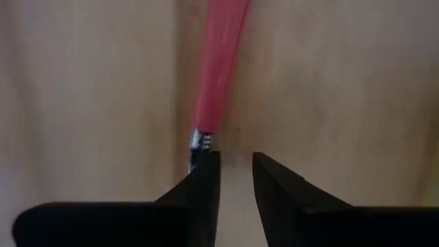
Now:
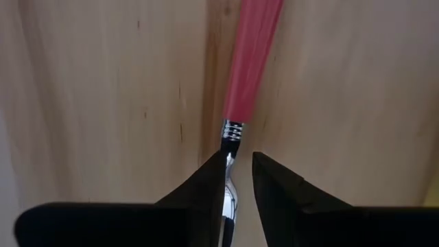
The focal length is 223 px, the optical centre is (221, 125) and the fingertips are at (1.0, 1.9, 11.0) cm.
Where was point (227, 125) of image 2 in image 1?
[195, 134]
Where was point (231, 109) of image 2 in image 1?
[199, 118]
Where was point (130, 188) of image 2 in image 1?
[103, 193]
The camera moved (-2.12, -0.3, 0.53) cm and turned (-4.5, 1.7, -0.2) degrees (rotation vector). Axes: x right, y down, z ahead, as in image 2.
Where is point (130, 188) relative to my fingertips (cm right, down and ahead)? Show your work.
Same point in image 1: (103, 193)
Lens distortion: small
Without the rotation = (103, 193) rotated by (4.5, -1.7, 0.2) degrees = (97, 175)
Disparity in x = 97 - 130 = -33 px
Pixels from centre = 97 - 221 = -124 px
Depth = (focal length × move right - pixels from centre × move ahead) / disparity = (223 × (-2.12) - (-124) × 0.53) / (-33) = (-472.76 - (-65.72)) / (-33) = -407.04 / (-33) = 12.3 cm
Right of the camera = (x - centre x) × depth / focal length = (130 - 221) × 12.3 / 223 = -5.0 cm
Down from the camera = (y - centre y) × depth / focal length = (188 - 125) × 12.3 / 223 = 3.5 cm
Offset = (right, down, depth) - fingertips = (-5.0, 3.5, 12.3) - (1.0, 1.9, 11.0) = (-6.0, 1.6, 1.3) cm
Would the fingertips close on that exact spot? no
